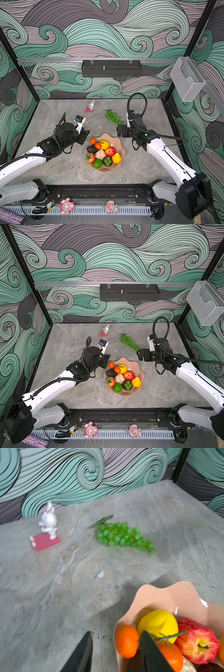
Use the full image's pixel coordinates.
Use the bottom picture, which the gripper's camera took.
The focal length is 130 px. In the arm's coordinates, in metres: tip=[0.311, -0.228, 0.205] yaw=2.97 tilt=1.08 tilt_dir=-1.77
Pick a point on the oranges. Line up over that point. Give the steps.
Oranges: at (126, 640)
Where the gripper would land: (108, 650)
Offset right in the image: about 0.025 m
Offset up in the image: about 0.008 m
Image right, in the arm's axes = (cos(yaw), sin(yaw)) = (cos(2.97), sin(2.97)) = (-0.985, 0.171)
Image up, in the arm's axes = (-sin(yaw), cos(yaw)) = (-0.171, -0.985)
Move = offset right * image right + offset up * image up = 0.025 * (-0.985, 0.171) + 0.008 * (-0.171, -0.985) = (-0.026, -0.004) m
New position = tip + move = (0.311, -0.228) + (-0.026, -0.004) = (0.285, -0.232) m
Distance to move = sqrt((-0.026)^2 + (-0.004)^2) = 0.026 m
Lined up before the move (within 0.02 m)? 0.026 >= 0.02, so no
